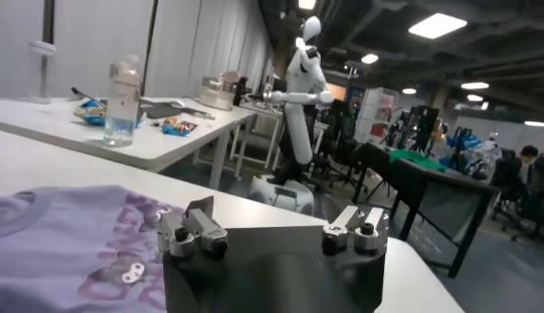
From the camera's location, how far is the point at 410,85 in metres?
5.99

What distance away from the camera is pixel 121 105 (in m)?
0.68

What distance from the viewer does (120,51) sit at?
172.8 centimetres

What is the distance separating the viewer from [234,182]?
292.4 cm

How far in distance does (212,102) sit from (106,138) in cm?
151.6

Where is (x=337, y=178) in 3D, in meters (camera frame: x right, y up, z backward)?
(0.883, -0.287, -3.909)

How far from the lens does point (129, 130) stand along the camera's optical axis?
71.3 cm

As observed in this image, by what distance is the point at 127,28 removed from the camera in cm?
174.0

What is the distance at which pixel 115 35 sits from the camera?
1.65 m

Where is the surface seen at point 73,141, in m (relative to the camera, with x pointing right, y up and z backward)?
(-0.484, 0.039, -0.664)

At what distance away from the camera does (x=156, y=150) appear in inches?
30.40

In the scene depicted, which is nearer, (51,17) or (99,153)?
(99,153)

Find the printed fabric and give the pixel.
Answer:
(77, 246)

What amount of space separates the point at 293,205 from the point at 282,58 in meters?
5.45

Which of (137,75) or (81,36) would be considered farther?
(81,36)

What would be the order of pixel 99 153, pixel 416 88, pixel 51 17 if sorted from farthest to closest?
pixel 416 88 → pixel 51 17 → pixel 99 153

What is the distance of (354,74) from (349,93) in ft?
1.36

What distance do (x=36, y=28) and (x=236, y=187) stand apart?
6.368ft
